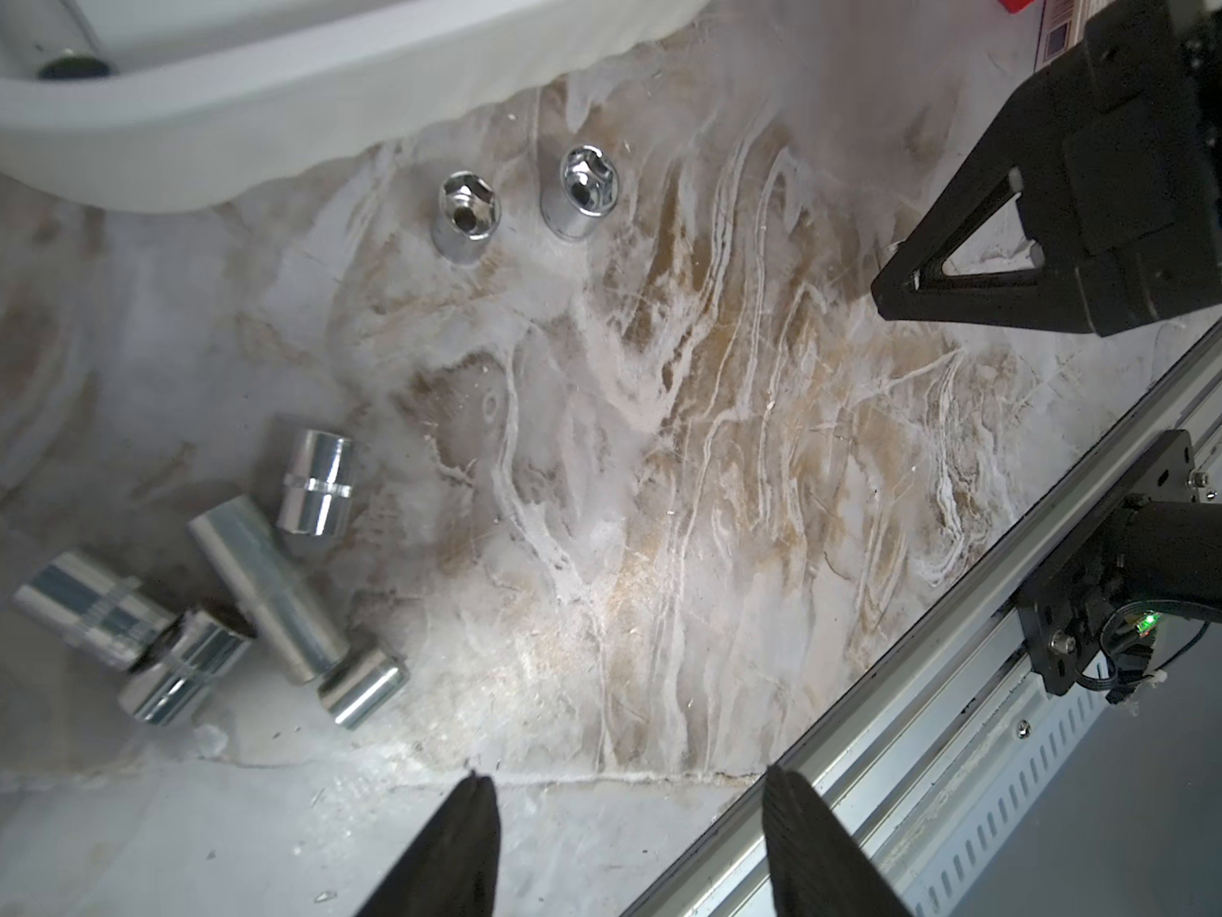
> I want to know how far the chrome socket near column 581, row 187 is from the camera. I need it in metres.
0.165 metres
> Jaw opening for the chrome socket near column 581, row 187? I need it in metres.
0.026 metres
